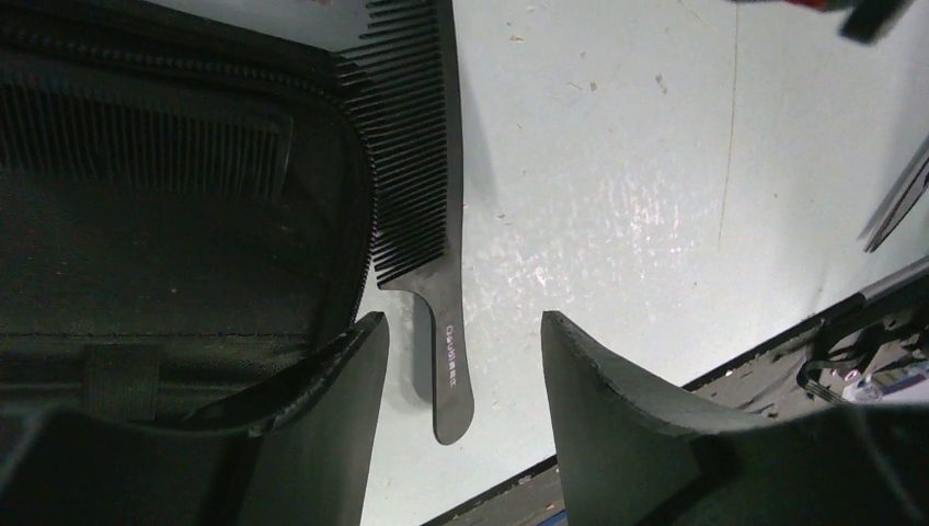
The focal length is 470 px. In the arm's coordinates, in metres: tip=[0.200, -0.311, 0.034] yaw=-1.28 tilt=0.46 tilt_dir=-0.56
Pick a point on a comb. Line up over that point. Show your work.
Comb: pixel (398, 70)
Where the gripper would land: (442, 287)
Gap right in the image ~ -0.010 m
Gap up in the image ~ 0.073 m
Image right, in the arm's axes = (cos(yaw), sin(yaw)) = (cos(-1.28), sin(-1.28)) = (0.287, -0.958)
Image up, in the arm's axes = (-sin(yaw), cos(yaw)) = (0.958, 0.287)
Move = gap right * image right + gap up * image up = -0.010 * (0.287, -0.958) + 0.073 * (0.958, 0.287) = (0.067, 0.031) m
Goal = tip + move = (0.200, -0.311) + (0.067, 0.031) = (0.267, -0.280) m
Length of the move = sqrt(0.067**2 + 0.031**2) = 0.074 m
Lined up before the move (within 0.02 m)? 0.074 >= 0.02, so no
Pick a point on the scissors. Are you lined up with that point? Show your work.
Scissors: pixel (895, 210)
Where the gripper would land: (442, 287)
Gap right in the image ~ 0.245 m
Gap up in the image ~ -0.012 m (measured in the arm's xy plane; from this camera angle, the point appears above the landing spot)
Image right, in the arm's axes = (cos(yaw), sin(yaw)) = (cos(-1.28), sin(-1.28)) = (0.287, -0.958)
Image up, in the arm's axes = (-sin(yaw), cos(yaw)) = (0.958, 0.287)
Move = gap right * image right + gap up * image up = 0.245 * (0.287, -0.958) + (-0.012) * (0.958, 0.287) = (0.059, -0.238) m
Goal = tip + move = (0.200, -0.311) + (0.059, -0.238) = (0.259, -0.549) m
Length of the move = sqrt(0.059**2 + (-0.238)**2) = 0.245 m
Lined up (within 0.02 m)? 0.245 >= 0.02, so no
